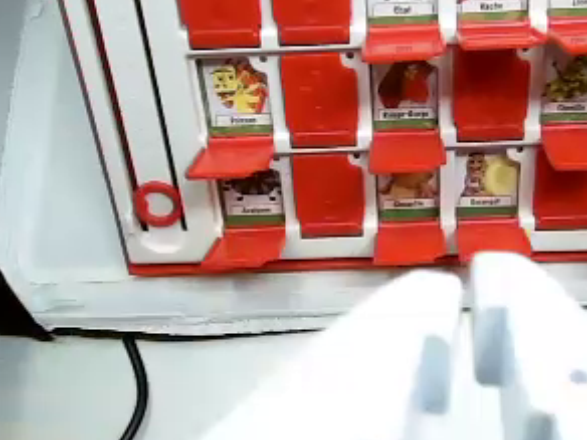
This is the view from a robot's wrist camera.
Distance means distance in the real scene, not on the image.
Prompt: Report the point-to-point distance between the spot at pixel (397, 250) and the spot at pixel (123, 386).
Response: approx. 132 millimeters

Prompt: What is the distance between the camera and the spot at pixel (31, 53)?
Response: approx. 351 millimeters

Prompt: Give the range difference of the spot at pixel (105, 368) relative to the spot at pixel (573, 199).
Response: approx. 53 millimeters

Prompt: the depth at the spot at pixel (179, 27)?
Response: approx. 253 millimeters

